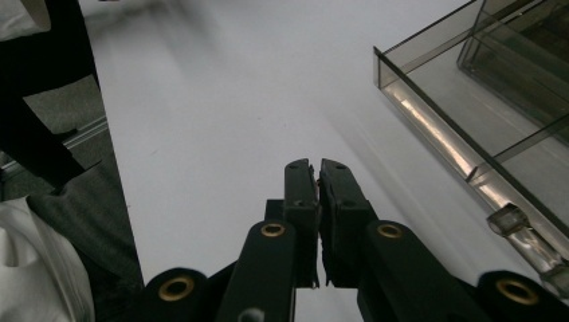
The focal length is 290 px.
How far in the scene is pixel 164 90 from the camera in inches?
10.69

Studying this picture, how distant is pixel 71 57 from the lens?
1.113 m

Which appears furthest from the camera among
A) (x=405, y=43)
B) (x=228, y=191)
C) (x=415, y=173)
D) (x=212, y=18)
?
(x=212, y=18)

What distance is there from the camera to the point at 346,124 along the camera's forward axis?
0.210 m

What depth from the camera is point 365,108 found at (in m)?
0.213

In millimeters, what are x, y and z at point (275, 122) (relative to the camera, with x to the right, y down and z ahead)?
(-6, -29, 225)

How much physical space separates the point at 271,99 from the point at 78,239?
26.5 cm

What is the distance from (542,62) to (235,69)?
0.708 ft

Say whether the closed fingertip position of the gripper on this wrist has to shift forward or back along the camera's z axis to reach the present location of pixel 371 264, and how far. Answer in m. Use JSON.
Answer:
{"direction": "back", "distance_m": 0.047}

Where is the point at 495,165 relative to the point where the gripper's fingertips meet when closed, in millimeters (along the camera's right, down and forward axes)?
(75, -5, 2)

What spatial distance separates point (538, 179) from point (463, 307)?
0.537ft

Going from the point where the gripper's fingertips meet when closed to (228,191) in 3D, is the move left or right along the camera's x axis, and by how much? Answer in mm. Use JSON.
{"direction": "left", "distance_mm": 47}

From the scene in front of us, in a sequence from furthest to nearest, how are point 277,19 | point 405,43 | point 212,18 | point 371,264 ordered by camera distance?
point 212,18 → point 277,19 → point 405,43 → point 371,264

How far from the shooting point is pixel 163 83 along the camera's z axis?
0.906 ft

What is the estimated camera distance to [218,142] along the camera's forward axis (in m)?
0.227

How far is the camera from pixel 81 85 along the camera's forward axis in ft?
4.506

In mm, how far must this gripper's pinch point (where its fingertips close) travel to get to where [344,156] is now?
92

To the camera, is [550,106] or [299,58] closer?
[550,106]

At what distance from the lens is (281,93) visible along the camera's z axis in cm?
23.8

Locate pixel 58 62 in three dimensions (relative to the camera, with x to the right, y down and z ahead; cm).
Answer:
(-85.6, -37.4, 109.7)

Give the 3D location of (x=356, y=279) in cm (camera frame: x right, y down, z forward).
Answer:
(1.9, 3.1, 7.6)

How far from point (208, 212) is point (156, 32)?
9.24 inches

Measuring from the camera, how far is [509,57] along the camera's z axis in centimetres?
17.2

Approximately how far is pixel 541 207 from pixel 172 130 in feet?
0.776

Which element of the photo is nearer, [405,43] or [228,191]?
[405,43]

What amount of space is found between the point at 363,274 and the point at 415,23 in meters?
0.241
